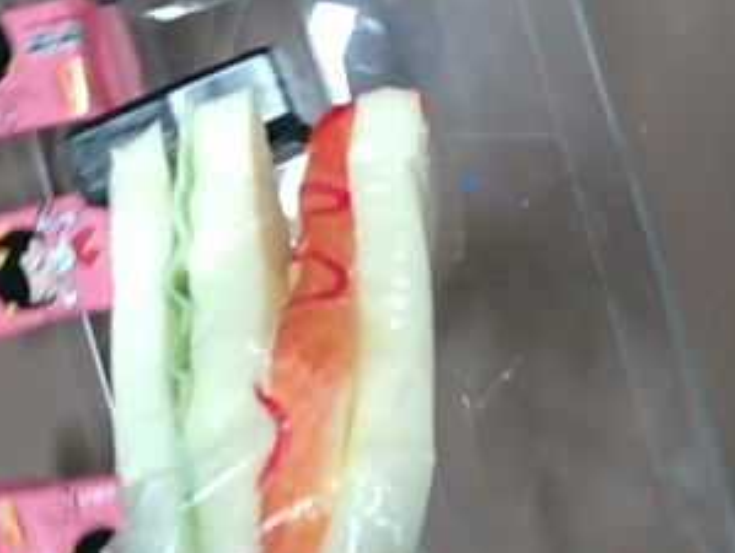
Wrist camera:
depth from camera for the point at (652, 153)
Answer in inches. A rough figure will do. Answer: about 16 inches
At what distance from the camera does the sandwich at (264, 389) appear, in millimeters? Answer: about 130 millimeters
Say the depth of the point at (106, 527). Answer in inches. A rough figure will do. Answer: about 15 inches
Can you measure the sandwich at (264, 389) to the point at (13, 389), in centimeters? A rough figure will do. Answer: about 37 centimeters
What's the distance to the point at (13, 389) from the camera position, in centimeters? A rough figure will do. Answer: about 46 centimeters
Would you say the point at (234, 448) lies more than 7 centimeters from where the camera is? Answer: yes
